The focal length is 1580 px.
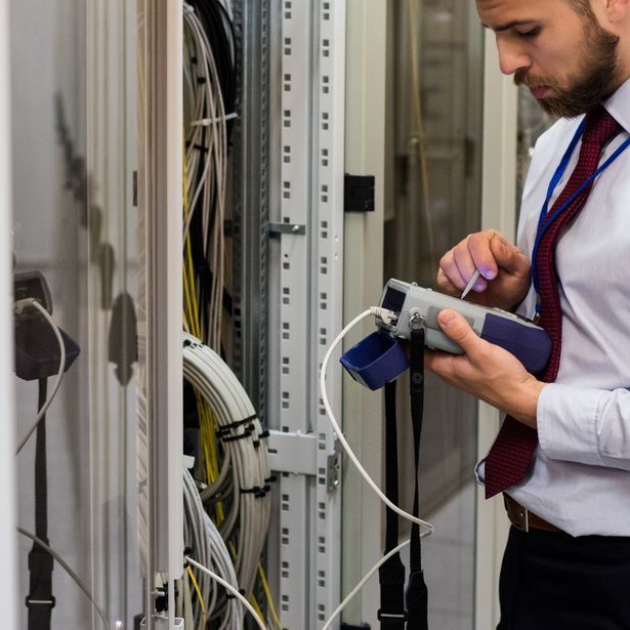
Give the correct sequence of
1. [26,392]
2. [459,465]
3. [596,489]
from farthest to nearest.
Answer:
[459,465]
[596,489]
[26,392]

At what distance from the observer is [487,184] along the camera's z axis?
250cm

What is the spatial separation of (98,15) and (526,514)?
0.78 m

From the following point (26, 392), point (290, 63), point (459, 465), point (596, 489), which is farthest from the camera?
point (459, 465)

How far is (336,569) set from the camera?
221 cm

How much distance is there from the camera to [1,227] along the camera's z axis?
3.28 feet

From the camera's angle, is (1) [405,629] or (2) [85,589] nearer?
(2) [85,589]

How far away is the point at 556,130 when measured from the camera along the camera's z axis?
1.91 meters

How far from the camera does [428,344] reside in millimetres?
1691

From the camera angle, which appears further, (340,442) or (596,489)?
(340,442)

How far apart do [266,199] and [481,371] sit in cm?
60

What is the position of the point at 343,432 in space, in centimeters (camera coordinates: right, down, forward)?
(4, 16, 219)

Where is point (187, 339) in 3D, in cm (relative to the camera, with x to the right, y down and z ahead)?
(-17, 3, 210)

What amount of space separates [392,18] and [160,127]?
0.89 metres

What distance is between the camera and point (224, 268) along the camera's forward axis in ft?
7.15

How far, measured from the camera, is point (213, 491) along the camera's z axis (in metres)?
2.21

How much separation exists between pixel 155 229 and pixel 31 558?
330 mm

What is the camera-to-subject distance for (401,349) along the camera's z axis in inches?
67.3

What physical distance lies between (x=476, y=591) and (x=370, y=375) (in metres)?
0.91

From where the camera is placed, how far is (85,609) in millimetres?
1365

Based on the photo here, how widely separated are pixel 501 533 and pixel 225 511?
53 cm

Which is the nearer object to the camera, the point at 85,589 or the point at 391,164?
the point at 85,589

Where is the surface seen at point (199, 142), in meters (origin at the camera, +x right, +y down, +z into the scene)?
(-0.15, -0.23, 2.10)
